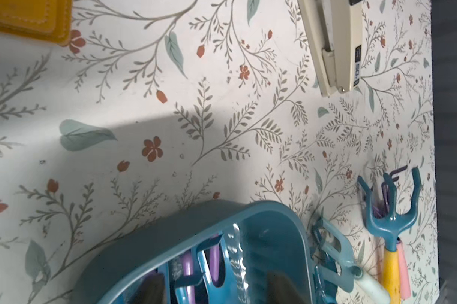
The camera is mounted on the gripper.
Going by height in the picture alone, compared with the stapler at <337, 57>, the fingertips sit lower.
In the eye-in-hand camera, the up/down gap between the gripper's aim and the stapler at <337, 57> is 4.4 cm up.
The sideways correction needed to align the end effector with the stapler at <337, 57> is 13.2 cm right.
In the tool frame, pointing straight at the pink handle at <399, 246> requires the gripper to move down.
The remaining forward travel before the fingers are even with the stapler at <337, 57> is 21.4 cm.
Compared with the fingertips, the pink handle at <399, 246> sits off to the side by 28.4 cm right.
